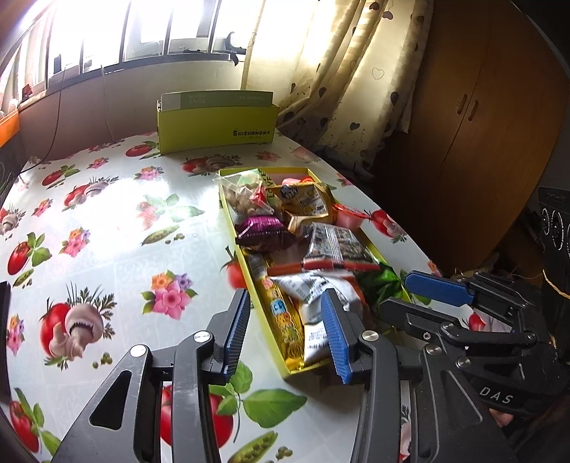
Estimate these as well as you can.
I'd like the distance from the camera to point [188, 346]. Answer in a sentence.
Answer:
Measured from the camera, point [188, 346] is 71 mm away.
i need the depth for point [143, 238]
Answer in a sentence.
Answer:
Point [143, 238] lies at roughly 232 mm from the camera.
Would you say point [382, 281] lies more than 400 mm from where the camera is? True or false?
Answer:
False
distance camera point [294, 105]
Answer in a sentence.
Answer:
Point [294, 105] sits 624 mm from the camera.
